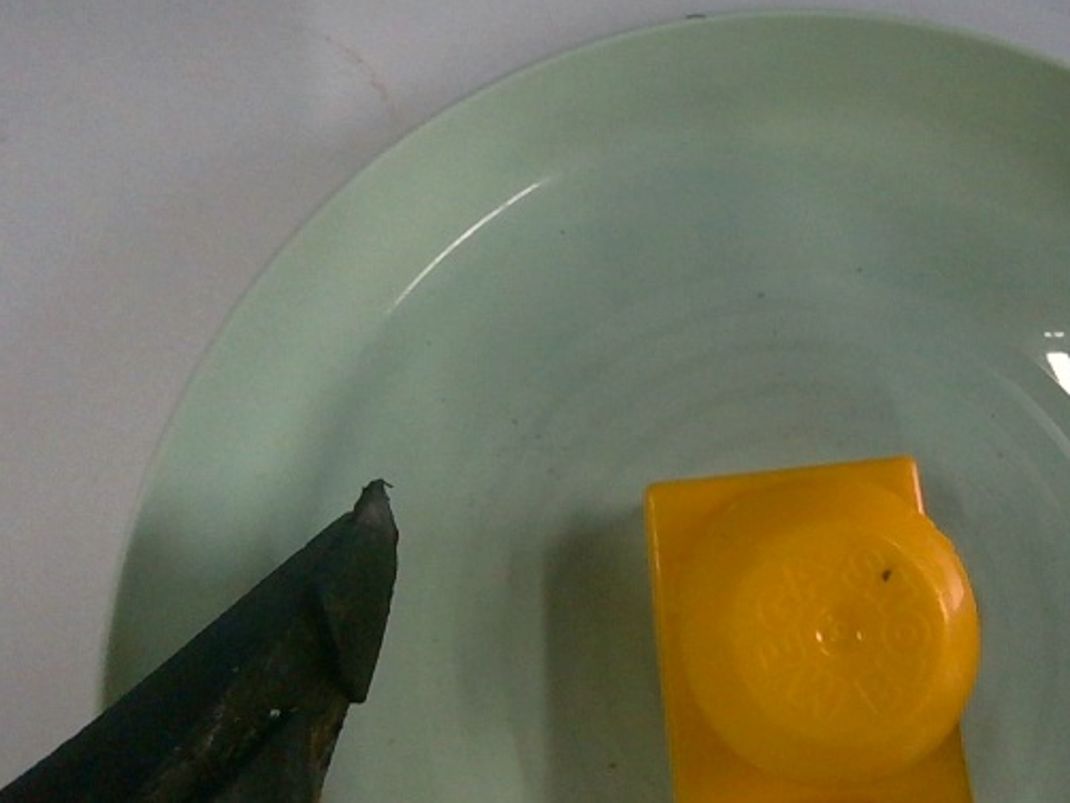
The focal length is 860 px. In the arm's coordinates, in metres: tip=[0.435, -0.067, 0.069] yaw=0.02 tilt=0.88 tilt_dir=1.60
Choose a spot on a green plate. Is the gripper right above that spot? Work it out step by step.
Green plate: at (495, 250)
Spot straight below the gripper: (739, 547)
Gap right in the picture ≈ -0.034 m
Gap up in the picture ≈ 0.049 m
Picture right, in the arm's axes = (cos(yaw), sin(yaw)) = (cos(0.02), sin(0.02)) = (1.000, 0.020)
Picture up, in the arm's axes = (-sin(yaw), cos(yaw)) = (-0.020, 1.000)
Move = gap right × picture right + gap up × picture up = -0.034 × (1.000, 0.020) + 0.049 × (-0.020, 1.000) = (-0.035, 0.048) m
Target = tip + move = (0.435, -0.067) + (-0.035, 0.048) = (0.400, -0.019) m
Distance to move = √((-0.035)² + 0.048²) = 0.059 m
Lined up (within 0.02 m)? 0.059 ≥ 0.02, so no
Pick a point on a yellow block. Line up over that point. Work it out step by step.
Yellow block: at (817, 642)
Spot straight below the gripper: (739, 547)
Gap right in the picture ≈ 0.006 m
Gap up in the picture ≈ -0.011 m
Picture right, in the arm's axes = (cos(yaw), sin(yaw)) = (cos(0.02), sin(0.02)) = (1.000, 0.020)
Picture up, in the arm's axes = (-sin(yaw), cos(yaw)) = (-0.020, 1.000)
Move = gap right × picture right + gap up × picture up = 0.006 × (1.000, 0.020) + (-0.011) × (-0.020, 1.000) = (0.006, -0.011) m
Target = tip + move = (0.435, -0.067) + (0.006, -0.011) = (0.441, -0.078) m
Distance to move = √(0.006² + (-0.011)²) = 0.013 m
Lined up before the move (within 0.02 m)? 0.013 < 0.02, so yes
